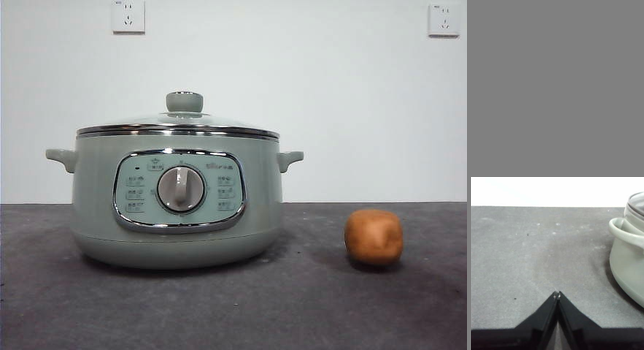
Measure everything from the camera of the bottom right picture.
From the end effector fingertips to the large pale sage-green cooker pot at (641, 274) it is 14.6 centimeters.
